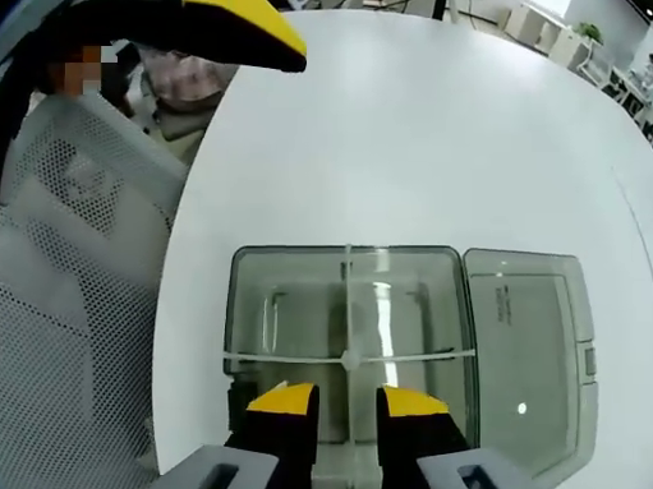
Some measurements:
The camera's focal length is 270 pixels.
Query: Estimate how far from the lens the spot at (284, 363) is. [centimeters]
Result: The depth is 14.7 cm.
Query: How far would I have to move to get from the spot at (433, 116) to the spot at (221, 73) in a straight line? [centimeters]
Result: Best guess: 73.7 cm.
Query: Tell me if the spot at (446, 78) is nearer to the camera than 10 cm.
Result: No.
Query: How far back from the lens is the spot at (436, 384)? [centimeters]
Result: Somewhere near 13.4 cm.
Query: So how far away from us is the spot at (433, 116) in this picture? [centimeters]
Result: It's roughly 24.3 cm from the lens.
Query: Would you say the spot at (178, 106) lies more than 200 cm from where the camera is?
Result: No.
